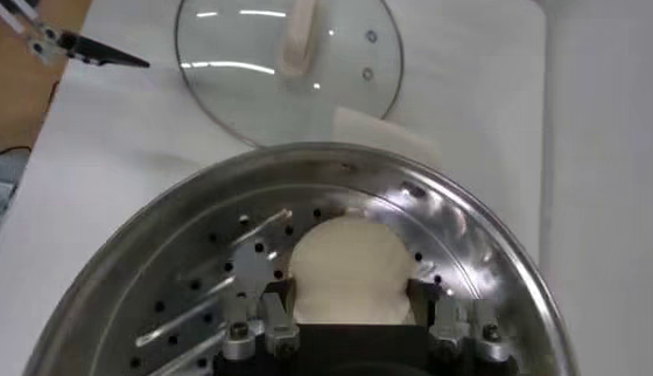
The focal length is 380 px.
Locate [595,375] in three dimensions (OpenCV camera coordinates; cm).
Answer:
(27.2, 18.9, 37.2)

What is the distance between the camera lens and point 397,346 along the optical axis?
150 millimetres

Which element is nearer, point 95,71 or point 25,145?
point 95,71

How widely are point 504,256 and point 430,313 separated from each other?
74 millimetres

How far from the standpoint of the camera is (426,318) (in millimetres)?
192

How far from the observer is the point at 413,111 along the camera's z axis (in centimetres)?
49.2

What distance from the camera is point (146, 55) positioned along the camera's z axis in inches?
17.40

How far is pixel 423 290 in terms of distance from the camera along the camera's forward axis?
206 mm

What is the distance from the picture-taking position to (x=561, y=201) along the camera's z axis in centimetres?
48.1

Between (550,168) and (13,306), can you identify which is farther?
(550,168)

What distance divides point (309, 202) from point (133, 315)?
13.0cm

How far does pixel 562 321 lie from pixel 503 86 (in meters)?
0.394

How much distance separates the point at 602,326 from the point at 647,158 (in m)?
0.179

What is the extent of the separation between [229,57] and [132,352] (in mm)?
342

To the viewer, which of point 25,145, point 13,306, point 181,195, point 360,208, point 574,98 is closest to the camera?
point 181,195

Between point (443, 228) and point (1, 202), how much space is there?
102.2 centimetres

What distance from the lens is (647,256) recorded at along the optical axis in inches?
14.10

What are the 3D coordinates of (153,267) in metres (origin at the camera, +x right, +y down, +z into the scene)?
(-0.101, 0.047, 0.222)

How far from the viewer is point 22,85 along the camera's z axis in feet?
2.992

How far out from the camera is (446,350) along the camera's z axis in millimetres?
144

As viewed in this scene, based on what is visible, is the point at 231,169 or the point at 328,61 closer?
the point at 231,169

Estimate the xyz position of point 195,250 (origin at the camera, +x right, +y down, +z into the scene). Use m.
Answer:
(-0.083, 0.039, 0.242)

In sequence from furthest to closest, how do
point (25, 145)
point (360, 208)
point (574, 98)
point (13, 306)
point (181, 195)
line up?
1. point (25, 145)
2. point (574, 98)
3. point (13, 306)
4. point (360, 208)
5. point (181, 195)
